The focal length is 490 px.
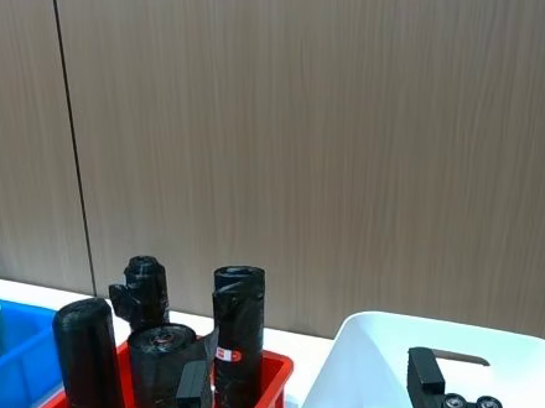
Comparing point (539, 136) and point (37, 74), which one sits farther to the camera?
point (37, 74)

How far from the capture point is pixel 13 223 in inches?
30.47

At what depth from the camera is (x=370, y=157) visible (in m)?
0.553

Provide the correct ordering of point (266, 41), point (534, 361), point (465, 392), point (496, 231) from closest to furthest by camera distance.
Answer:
point (534, 361)
point (465, 392)
point (496, 231)
point (266, 41)

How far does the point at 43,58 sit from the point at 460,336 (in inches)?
24.48

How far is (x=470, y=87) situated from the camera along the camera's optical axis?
0.495 m

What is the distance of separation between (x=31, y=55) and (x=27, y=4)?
0.064m

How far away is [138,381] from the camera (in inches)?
13.20

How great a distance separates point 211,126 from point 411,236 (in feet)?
0.914

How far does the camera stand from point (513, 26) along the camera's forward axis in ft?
1.528

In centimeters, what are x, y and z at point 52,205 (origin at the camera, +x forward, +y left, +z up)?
(73.7, 32.5, -0.3)

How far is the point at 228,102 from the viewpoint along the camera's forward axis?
59.7cm

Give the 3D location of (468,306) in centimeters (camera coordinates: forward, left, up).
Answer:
(55.9, -23.1, -12.0)

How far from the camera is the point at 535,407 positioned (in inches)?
16.36

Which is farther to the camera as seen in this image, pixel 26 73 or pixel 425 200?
pixel 26 73

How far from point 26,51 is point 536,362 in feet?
2.349

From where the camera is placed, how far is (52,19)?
65.1cm

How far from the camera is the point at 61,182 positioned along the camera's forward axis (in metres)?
0.720

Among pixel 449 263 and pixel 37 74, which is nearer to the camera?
pixel 449 263

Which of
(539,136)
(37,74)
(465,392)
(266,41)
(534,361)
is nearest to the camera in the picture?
(534,361)

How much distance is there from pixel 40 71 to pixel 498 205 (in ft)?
2.007

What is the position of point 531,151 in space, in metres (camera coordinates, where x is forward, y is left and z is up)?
(0.489, -0.268, 0.054)

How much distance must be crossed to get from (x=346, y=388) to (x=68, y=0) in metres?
0.574
